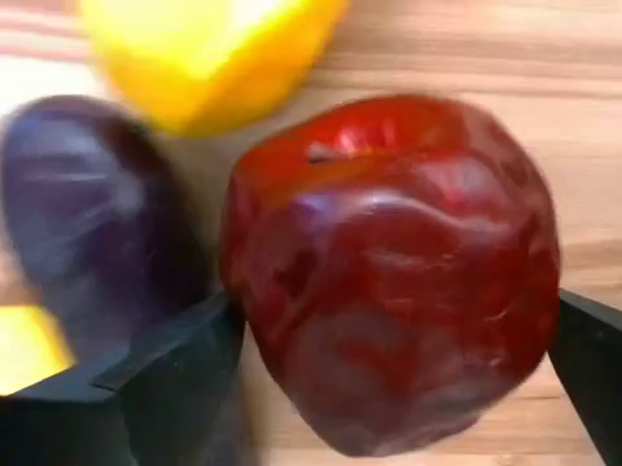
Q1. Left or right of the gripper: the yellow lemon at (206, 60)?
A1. Left, I think.

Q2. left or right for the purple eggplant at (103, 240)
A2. Left, that's it.

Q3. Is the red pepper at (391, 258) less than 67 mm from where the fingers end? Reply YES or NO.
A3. YES

